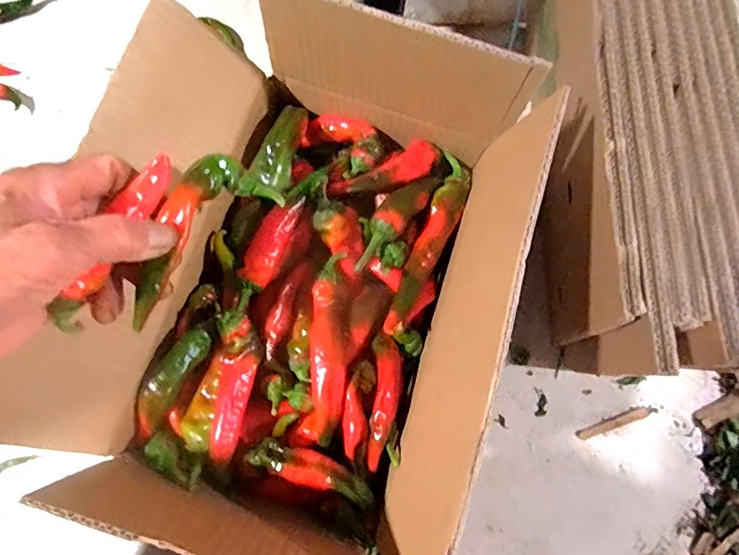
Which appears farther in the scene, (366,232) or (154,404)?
(366,232)

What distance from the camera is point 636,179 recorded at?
0.958ft

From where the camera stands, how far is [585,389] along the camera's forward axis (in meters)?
0.62

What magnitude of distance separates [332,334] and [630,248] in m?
0.19

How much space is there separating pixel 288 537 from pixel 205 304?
0.17m

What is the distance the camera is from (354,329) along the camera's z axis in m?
0.33

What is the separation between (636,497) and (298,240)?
54.0 cm

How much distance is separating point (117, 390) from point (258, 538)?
0.439 ft

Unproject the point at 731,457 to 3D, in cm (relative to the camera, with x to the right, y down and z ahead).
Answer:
(43.9, 21.9, 58.7)

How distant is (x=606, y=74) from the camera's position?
1.001 ft

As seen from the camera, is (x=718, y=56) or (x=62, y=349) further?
(x=718, y=56)

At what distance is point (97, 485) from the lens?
12.31 inches

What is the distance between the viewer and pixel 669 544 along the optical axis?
0.58 meters

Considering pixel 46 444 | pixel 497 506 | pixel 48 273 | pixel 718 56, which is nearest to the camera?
pixel 48 273

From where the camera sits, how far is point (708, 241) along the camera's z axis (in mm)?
287

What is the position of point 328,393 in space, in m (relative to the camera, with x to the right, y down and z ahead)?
(-0.027, 0.075, 0.314)

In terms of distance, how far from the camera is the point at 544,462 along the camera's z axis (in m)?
0.60

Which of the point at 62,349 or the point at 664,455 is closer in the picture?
the point at 62,349

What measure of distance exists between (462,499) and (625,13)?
0.31 metres

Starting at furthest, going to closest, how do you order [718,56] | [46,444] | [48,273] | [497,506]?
[497,506] > [718,56] > [46,444] > [48,273]

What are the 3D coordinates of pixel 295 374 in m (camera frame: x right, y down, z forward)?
(-0.052, 0.068, 0.337)

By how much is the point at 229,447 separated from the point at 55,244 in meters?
0.16

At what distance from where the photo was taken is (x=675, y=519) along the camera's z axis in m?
0.58
